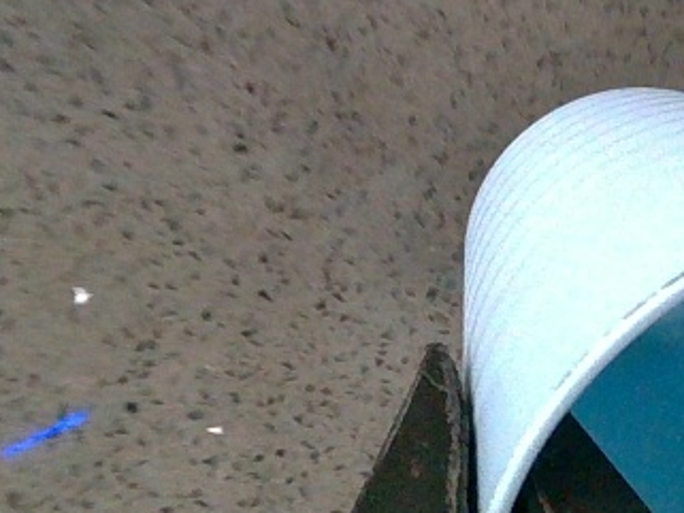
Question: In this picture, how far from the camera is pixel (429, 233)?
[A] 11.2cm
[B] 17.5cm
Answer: B

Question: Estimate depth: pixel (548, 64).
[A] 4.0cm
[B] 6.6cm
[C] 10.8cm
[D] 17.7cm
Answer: D

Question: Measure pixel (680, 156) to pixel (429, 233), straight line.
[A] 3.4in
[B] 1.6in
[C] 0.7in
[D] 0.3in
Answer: A

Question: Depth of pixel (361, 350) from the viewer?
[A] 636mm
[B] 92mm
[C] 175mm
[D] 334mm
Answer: C

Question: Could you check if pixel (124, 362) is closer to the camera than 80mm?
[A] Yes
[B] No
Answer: B

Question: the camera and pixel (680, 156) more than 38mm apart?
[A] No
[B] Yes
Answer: B

